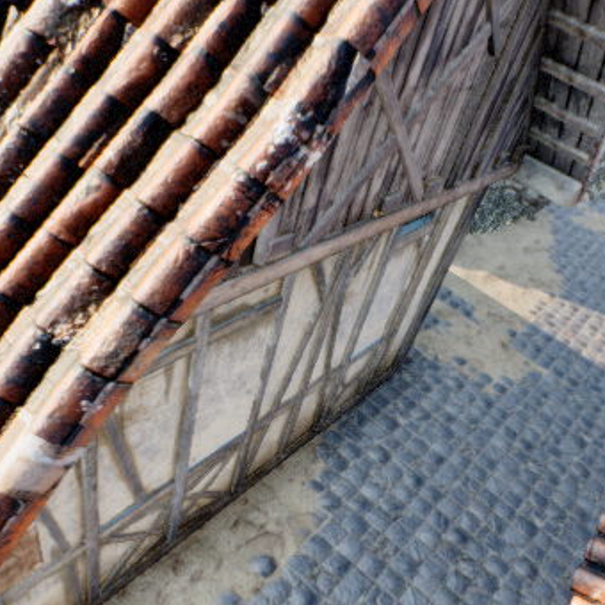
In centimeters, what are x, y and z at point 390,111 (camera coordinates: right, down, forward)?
(49, -98, 326)

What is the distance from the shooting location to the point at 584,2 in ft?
13.1

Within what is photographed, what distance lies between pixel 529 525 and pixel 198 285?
230 inches

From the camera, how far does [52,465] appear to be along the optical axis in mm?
1533

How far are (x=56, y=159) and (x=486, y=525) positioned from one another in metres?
5.66

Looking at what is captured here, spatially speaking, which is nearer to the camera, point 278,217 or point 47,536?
point 278,217

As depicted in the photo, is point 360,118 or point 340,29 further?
point 360,118

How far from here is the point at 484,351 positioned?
338 inches

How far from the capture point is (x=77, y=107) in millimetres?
1959

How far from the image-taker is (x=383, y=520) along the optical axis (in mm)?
5614

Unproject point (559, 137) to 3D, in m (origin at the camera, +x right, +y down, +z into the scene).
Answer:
(2.29, -1.40, 5.20)

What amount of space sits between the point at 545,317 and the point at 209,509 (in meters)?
7.24

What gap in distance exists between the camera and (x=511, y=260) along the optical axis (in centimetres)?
1134

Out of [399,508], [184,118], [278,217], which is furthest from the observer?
[399,508]

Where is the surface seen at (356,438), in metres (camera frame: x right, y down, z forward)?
(0.65, 1.62, 6.48)

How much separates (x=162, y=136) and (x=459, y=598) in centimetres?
506

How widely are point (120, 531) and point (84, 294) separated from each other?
300cm

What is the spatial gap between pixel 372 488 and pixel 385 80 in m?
4.25

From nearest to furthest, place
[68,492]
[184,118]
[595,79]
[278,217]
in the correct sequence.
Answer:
[184,118] < [278,217] < [68,492] < [595,79]

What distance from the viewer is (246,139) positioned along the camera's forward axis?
1714mm

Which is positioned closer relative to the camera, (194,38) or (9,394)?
(9,394)

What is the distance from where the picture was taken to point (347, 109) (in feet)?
5.64

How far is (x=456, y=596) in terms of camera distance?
16.6ft
